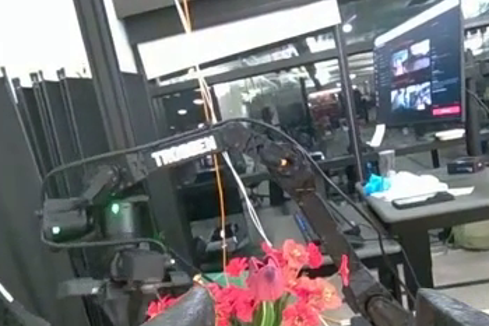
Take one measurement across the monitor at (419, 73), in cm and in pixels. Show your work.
True size ~ 30.2 cm
Edge pixels: (419, 13), (419, 123)
Apparent size = 123 - 13 = 110 px
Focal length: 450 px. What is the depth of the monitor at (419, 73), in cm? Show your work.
Depth = focal length * true size / apparent size = 450 * 30.2 / 110 = 123.5 cm
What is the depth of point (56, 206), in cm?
65.0
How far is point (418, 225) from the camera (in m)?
1.157
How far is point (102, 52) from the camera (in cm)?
66.3
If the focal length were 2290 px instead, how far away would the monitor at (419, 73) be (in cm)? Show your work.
Depth = focal length * true size / apparent size = 2290 * 30.2 / 110 = 628.7 cm
